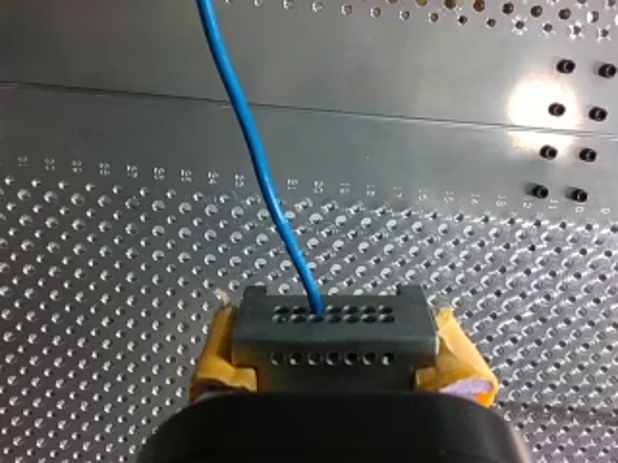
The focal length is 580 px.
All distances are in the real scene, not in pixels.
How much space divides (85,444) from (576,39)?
51.0 cm

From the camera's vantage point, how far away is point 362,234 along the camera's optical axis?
45.0cm

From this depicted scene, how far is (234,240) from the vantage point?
1.495 ft

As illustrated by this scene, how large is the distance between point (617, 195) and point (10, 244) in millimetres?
466

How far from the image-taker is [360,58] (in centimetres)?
41.4

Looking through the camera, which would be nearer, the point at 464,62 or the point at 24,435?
the point at 464,62

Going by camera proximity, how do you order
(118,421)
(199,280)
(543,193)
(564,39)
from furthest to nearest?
1. (118,421)
2. (199,280)
3. (543,193)
4. (564,39)

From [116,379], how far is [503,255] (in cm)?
33.3

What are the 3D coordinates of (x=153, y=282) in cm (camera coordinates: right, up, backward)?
(-12.4, -4.1, -46.5)

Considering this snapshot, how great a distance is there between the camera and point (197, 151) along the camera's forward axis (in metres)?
0.435

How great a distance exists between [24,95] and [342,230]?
0.250 meters

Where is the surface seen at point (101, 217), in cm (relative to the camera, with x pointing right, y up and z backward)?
(-15.9, 1.1, -45.0)

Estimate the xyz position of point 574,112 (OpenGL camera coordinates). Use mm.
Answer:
(193, 86, -421)

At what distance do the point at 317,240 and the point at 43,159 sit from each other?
8.36 inches

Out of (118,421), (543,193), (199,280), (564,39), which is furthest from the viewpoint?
(118,421)

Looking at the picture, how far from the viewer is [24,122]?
1.416 feet

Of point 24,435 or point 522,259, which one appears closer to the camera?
point 522,259

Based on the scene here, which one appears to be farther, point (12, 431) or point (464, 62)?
point (12, 431)

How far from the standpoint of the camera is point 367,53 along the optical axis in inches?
16.25

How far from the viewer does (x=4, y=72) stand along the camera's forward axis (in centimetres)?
42.2

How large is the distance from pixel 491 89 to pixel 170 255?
27.1 cm

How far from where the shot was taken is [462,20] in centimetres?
40.6

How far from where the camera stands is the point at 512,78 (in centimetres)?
41.5
